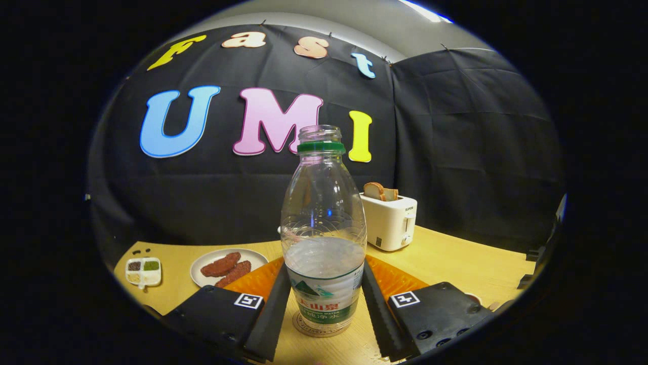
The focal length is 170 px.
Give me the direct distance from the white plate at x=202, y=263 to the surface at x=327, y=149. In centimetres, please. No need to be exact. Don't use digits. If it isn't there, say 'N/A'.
Forty-three centimetres.

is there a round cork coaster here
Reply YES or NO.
NO.

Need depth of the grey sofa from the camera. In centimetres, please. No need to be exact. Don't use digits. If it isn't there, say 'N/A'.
N/A

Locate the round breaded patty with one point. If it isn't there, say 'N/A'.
N/A

